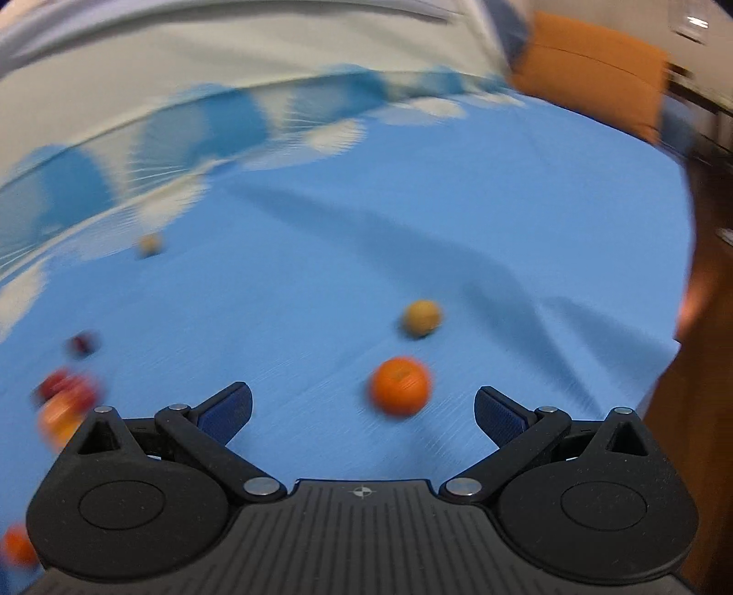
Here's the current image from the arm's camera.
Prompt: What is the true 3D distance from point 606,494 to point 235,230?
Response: 38.3 cm

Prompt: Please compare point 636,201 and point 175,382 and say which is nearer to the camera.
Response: point 175,382

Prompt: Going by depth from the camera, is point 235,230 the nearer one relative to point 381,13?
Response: yes

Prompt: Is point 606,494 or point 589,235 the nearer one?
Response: point 606,494

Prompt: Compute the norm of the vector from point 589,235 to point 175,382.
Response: 43.5 cm

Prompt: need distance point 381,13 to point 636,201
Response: 67.8 cm

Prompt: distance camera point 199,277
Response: 30.4 cm

